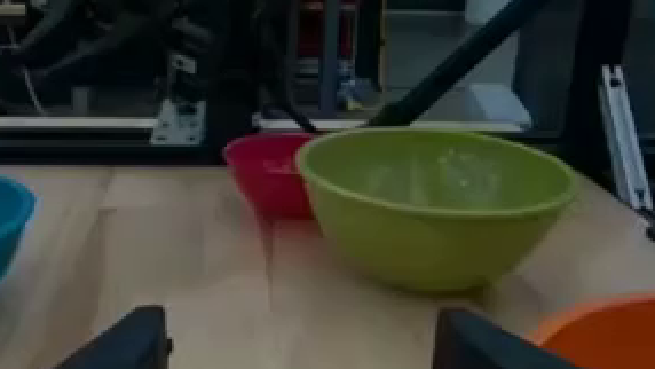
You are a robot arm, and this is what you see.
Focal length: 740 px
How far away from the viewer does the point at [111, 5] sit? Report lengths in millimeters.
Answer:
Estimated at 566 mm.
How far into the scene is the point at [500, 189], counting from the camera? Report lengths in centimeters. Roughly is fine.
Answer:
The camera is 61 cm from the point at [500, 189].
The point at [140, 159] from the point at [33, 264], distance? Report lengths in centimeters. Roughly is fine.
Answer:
I get 26 cm.
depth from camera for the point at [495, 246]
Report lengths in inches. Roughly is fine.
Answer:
Its depth is about 19 in.
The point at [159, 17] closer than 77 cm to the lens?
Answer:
yes
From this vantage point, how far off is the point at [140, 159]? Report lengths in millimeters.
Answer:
Maybe 771 mm.
